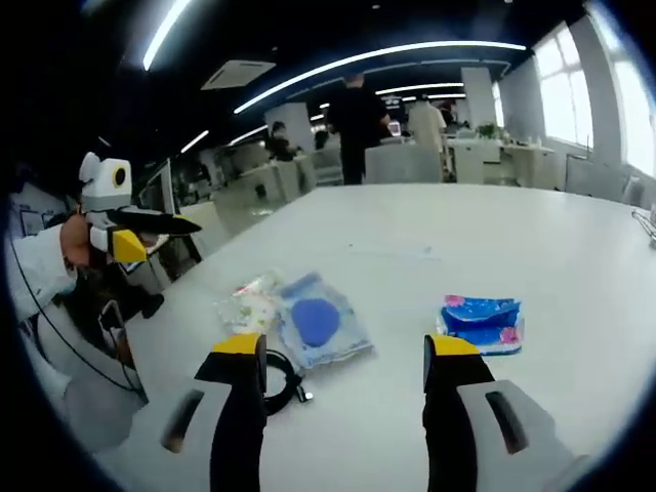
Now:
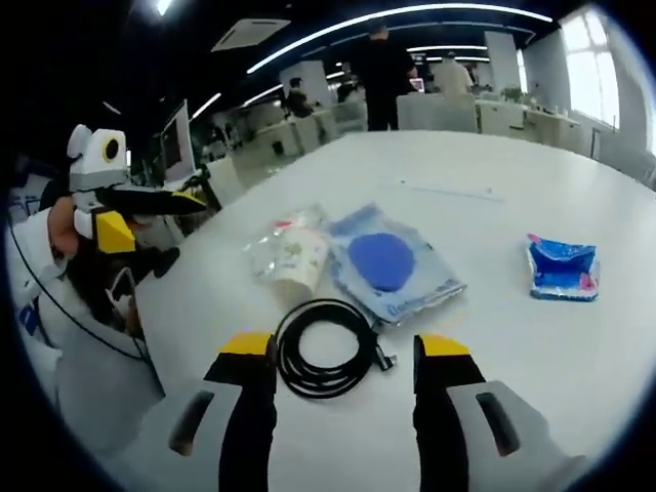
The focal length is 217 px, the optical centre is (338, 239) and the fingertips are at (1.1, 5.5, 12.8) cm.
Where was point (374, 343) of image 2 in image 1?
[297, 383]
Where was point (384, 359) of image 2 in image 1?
[302, 395]
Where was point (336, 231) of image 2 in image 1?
[286, 294]
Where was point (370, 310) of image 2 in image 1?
[297, 360]
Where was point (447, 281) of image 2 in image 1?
[360, 341]
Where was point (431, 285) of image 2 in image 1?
[346, 343]
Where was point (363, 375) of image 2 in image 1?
[283, 406]
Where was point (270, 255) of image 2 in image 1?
[231, 313]
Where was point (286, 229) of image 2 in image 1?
[243, 293]
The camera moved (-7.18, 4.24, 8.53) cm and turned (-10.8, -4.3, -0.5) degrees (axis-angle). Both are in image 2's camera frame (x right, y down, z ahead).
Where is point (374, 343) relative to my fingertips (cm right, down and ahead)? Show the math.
In image 1: (297, 383)
Lens distortion: too large to triangulate
Estimated depth ≈ 18.5 cm
Right of the camera ≈ 3.3 cm
Down from the camera ≈ 9.7 cm
From the fingertips = (right, down, depth) - fingertips = (3.3, 9.7, 18.5) - (1.1, 5.5, 12.8) = (2.2, 4.2, 5.7) cm
If I closed now, would that point be between the fingertips? no
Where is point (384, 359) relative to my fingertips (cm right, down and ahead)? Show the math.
In image 1: (302, 395)
Lens distortion: too large to triangulate
Estimated depth ≈ 17.4 cm
Right of the camera ≈ 4.2 cm
Down from the camera ≈ 11.0 cm
From the fingertips = (right, down, depth) - fingertips = (4.2, 11.0, 17.4) - (1.1, 5.5, 12.8) = (3.1, 5.5, 4.6) cm
If I closed now, would that point be between the fingertips? no
